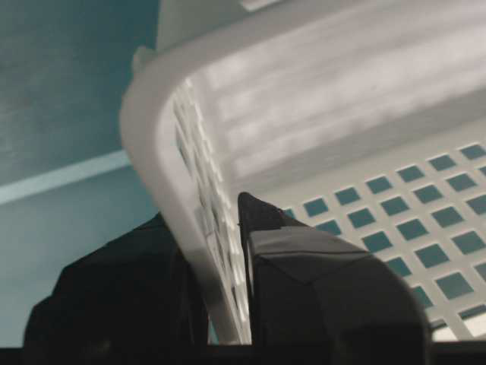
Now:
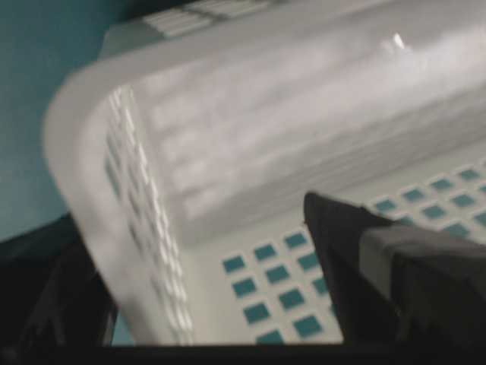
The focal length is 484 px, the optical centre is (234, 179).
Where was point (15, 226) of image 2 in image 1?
[73, 119]
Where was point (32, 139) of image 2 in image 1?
[85, 58]
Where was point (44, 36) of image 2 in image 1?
out of view
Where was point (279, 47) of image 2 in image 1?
out of view
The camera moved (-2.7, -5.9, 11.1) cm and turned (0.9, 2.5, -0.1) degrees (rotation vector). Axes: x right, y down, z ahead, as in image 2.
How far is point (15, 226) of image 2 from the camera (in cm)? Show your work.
Same point in image 1: (73, 119)
Lens distortion: small
With the camera's turn undone = (73, 119) rotated by (-0.9, -2.5, 0.1) degrees = (50, 126)
Disparity in y = 126 − 226 = -100 px
Pixels from centre = 126 − 179 = -53 px
Depth = (focal length × move down − pixels from centre × move ahead) ÷ disparity = (484 × (-5.9) − (-53) × 11.1) ÷ (-100) = (-2855.6 − (-588.3)) ÷ (-100) = -2267.3 ÷ (-100) = 22.7 cm
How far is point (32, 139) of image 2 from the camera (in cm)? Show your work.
Same point in image 1: (85, 58)
Lens distortion: small
With the camera's turn undone = (85, 58) rotated by (-0.9, -2.5, 0.1) degrees = (62, 64)
Disparity in y = 64 − 139 = -75 px
Pixels from centre = 64 − 179 = -115 px
Depth = (focal length × move down − pixels from centre × move ahead) ÷ disparity = (484 × (-5.9) − (-115) × 11.1) ÷ (-75) = (-2855.6 − (-1276.5)) ÷ (-75) = -1579.1 ÷ (-75) = 21.1 cm
